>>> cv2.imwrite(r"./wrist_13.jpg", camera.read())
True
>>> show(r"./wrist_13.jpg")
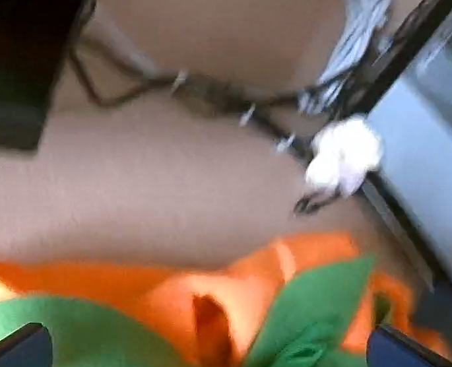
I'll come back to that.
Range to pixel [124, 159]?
Maybe 32.9 centimetres.
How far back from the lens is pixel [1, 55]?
I'd estimate 14.3 centimetres.
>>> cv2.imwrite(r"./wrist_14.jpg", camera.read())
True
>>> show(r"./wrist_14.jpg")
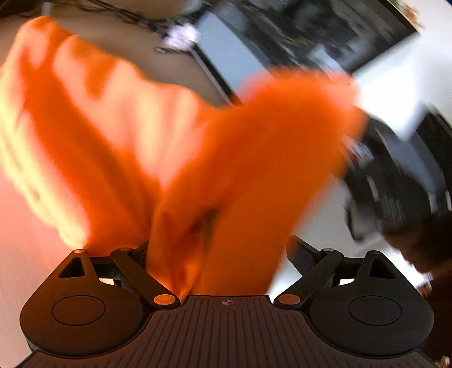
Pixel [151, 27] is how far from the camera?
The depth is 35.5 centimetres.
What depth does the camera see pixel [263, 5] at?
I'd estimate 32.1 centimetres.
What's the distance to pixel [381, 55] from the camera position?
32.8 centimetres from the camera.
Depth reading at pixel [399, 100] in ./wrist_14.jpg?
The camera is 38.0 centimetres from pixel [399, 100] in ./wrist_14.jpg.
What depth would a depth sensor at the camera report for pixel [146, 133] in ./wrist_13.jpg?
Close to 36.5 centimetres.
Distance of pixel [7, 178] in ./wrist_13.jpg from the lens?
Depth: 26.1 centimetres.
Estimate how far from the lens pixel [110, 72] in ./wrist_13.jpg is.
Close to 38.0 centimetres.
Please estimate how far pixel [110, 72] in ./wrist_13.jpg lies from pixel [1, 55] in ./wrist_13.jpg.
Estimated: 24.3 centimetres.
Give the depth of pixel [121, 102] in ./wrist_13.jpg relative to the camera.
About 37.5 centimetres from the camera.
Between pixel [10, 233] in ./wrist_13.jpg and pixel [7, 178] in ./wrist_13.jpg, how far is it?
Roughly 4.1 centimetres in a straight line.
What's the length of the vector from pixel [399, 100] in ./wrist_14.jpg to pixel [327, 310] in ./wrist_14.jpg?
That's roughly 59.2 centimetres.
